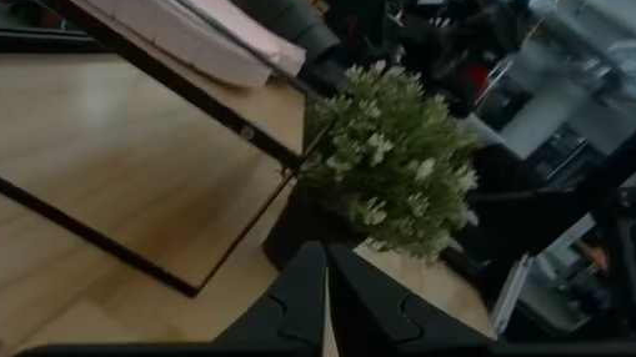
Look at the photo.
**Question:** Which is farther from the spot the photo was taken from, the spot at 494,170 or the spot at 119,116?
**Answer:** the spot at 494,170

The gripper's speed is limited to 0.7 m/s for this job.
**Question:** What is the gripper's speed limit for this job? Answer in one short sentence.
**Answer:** The speed limit is 0.7 m/s.

**Question:** the depth at the spot at 230,38?
**Answer:** roughly 23.8 cm

**Question:** From where this photo was taken, how far away is the spot at 188,18?
**Answer:** roughly 22.7 cm

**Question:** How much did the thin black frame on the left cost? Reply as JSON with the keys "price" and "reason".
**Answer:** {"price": null, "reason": "can't tell the price from a photo"}

**Question:** I'm wondering how far the spot at 238,286 is from the spot at 188,18.
**Answer:** roughly 22.6 cm

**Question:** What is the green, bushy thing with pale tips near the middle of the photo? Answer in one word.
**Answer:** Plant

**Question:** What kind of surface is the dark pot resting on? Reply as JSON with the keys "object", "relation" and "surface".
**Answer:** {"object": "dark pot", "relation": "on", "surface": "light wooden surface"}

